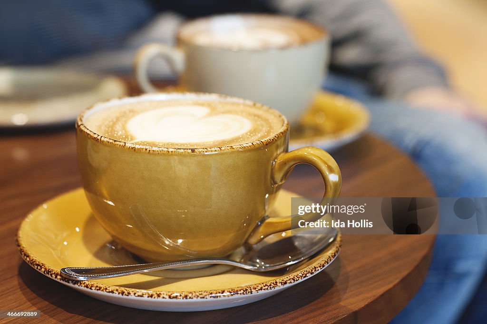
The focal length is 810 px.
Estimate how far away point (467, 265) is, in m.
0.587
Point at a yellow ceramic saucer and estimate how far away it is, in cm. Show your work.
Position in the image: (143, 291)
Endpoints: (17, 240), (321, 269)
Size in pixels = √((321 - 17)² + (269 - 240)²) = 305 px
Real size ≈ 14.6 cm
Distance from the camera = focal length × real size / size in pixels = 810 × 14.6 / 305 = 38.8 cm
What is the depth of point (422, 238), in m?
0.451
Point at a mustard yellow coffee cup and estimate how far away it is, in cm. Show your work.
Position in the image: (190, 186)
Endpoints: (83, 186), (341, 184)
Size in pixels = √((341 - 83)² + (186 - 184)²) = 258 px
Real size ≈ 12.1 cm
Distance from the camera = focal length × real size / size in pixels = 810 × 12.1 / 258 = 38.0 cm
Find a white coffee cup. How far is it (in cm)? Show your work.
Position in the image: (246, 59)
Endpoints: (138, 54), (326, 64)
Size in pixels = √((326 - 138)² + (64 - 54)²) = 188 px
Real size ≈ 13.9 cm
Distance from the camera = focal length × real size / size in pixels = 810 × 13.9 / 188 = 59.9 cm
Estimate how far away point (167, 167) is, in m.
0.365
